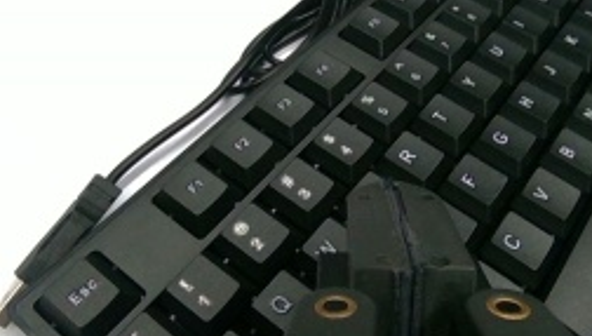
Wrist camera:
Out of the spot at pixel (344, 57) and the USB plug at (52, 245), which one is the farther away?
The spot at pixel (344, 57).
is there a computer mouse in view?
No, no mouse visible.
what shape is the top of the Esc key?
It's roughly square with slightly rounded corners.
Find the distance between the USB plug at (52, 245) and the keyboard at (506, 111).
0.140 m.
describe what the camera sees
A black keyboard with white lettering lies at an angle on a white surface, with a black cable behind it and dark gripper fingers at the bottom of the frame.
